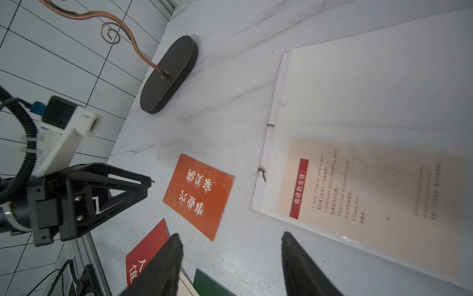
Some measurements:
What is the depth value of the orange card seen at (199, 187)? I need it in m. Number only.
0.303
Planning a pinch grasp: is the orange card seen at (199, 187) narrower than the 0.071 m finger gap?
Nope
